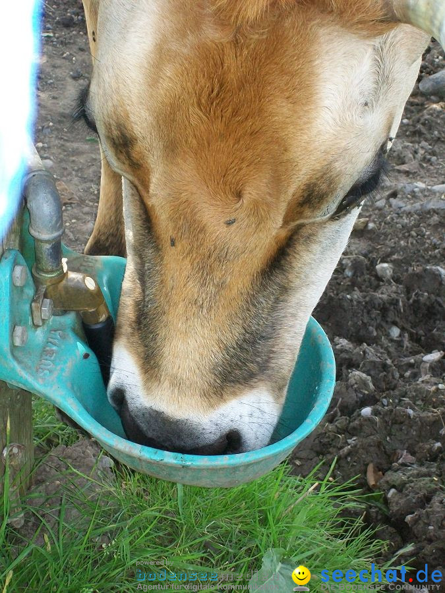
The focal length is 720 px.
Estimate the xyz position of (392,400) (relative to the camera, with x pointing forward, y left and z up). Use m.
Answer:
(3.11, -0.73, -0.45)

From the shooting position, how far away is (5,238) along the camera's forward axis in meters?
1.76

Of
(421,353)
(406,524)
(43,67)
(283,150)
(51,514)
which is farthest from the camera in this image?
(43,67)

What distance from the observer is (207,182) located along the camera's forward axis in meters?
1.75

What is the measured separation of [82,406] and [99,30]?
1036mm

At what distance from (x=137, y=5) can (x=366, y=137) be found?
2.19ft

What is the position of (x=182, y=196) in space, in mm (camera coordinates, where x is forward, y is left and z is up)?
(1791, 98, 249)

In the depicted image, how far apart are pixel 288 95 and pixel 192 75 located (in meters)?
0.23

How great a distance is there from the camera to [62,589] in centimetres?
200

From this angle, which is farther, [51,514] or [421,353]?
[421,353]

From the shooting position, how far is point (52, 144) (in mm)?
4707

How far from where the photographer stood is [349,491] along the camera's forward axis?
282cm

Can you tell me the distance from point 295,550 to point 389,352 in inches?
48.2

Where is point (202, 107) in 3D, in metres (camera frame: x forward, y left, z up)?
(1.67, 0.05, 0.44)

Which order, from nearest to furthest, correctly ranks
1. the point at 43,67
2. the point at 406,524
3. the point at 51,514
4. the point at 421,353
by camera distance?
the point at 51,514, the point at 406,524, the point at 421,353, the point at 43,67

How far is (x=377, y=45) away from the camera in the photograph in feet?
5.90

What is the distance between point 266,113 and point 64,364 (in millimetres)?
795

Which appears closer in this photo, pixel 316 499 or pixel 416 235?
pixel 316 499

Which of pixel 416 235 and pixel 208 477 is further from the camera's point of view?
pixel 416 235

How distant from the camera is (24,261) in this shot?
70.7 inches

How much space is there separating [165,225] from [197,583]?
108 centimetres

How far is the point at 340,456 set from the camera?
294 cm

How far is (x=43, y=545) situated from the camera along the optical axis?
2.17 meters
